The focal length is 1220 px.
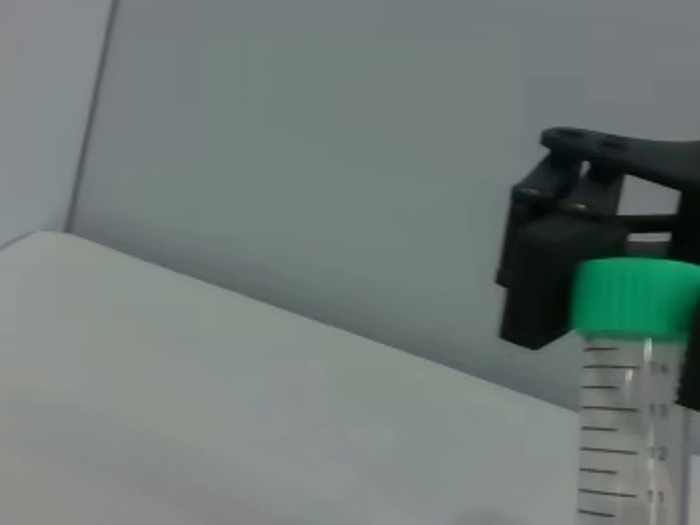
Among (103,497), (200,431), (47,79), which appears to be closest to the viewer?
(103,497)

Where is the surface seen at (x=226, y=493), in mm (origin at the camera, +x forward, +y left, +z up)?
(543, 55, -103)

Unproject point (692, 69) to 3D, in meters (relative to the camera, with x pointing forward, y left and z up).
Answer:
(0.708, -0.195, 0.110)

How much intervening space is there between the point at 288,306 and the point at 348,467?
20.8cm

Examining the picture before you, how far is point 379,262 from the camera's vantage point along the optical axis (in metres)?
0.772

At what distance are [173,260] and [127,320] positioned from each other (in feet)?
0.403

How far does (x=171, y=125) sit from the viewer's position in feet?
2.533

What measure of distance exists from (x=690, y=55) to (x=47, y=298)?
388 millimetres

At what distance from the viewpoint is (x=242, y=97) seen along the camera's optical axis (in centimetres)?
75.9

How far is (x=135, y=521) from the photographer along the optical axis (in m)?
0.500

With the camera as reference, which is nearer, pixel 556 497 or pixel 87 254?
pixel 556 497

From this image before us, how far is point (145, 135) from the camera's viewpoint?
77.7 centimetres

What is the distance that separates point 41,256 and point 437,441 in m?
0.262

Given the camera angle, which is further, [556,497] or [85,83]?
[85,83]

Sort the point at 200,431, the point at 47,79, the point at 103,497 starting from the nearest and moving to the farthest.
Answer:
the point at 103,497, the point at 200,431, the point at 47,79

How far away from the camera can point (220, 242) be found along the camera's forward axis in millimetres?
788

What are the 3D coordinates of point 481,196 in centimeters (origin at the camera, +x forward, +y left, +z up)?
(74.9, -8.0, 4.1)

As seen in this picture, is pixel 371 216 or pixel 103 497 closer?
pixel 103 497

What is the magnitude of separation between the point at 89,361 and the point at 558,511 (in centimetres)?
25.0

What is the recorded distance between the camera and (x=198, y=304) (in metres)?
0.731

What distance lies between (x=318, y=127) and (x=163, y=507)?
310 millimetres

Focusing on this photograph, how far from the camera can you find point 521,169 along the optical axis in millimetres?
740

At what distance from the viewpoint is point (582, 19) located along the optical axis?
71.0 centimetres
